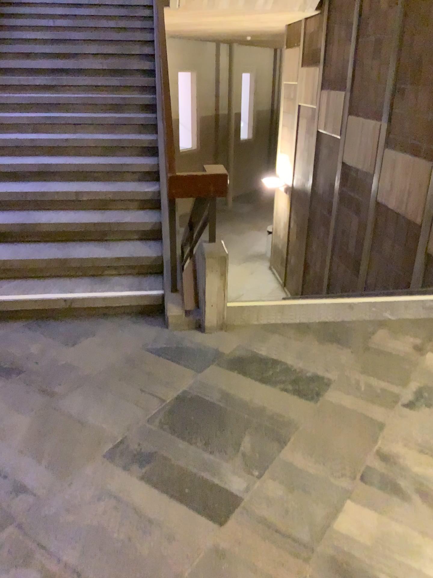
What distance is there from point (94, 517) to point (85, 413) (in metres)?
0.60

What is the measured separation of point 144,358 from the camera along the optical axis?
263 centimetres

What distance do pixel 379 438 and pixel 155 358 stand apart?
3.93 ft

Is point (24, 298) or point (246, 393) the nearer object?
point (246, 393)

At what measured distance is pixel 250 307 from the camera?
317 centimetres

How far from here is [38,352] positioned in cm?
269

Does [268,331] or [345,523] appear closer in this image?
[345,523]

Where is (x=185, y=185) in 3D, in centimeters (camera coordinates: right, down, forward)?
(-17, -52, 260)

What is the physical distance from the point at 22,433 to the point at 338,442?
1349 mm

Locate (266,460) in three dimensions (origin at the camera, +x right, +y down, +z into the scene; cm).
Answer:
(20, 71, 194)

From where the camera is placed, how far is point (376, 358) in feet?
8.73

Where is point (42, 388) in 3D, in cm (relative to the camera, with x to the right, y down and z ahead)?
(-85, 52, 238)

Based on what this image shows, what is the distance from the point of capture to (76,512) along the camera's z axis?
1.69 meters

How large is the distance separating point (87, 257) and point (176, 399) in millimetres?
1451

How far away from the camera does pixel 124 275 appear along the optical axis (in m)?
3.30

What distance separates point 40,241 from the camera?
3.44 metres

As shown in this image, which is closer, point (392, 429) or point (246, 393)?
point (392, 429)

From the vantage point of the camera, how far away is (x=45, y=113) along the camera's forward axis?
4.45 metres

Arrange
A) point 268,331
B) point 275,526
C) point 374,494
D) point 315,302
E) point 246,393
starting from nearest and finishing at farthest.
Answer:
point 275,526, point 374,494, point 246,393, point 268,331, point 315,302

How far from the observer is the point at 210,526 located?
1657 millimetres

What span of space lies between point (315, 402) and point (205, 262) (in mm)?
975

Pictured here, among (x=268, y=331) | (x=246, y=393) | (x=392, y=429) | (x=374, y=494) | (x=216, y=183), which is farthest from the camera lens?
(x=268, y=331)

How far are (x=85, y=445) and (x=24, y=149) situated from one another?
303 centimetres
